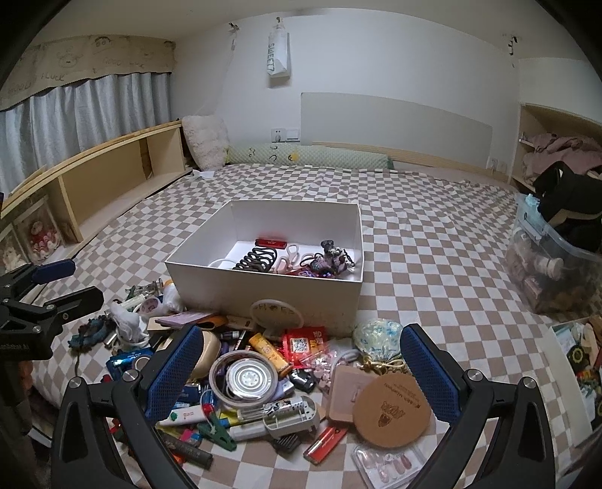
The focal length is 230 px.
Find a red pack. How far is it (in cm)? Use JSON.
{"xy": [301, 342], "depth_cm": 32.5}
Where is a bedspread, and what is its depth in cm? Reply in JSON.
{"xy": [435, 238], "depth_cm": 58.0}
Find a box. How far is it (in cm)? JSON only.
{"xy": [327, 302], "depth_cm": 30.7}
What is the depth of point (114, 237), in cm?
57.5
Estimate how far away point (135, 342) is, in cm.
30.0
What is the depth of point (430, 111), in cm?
95.2
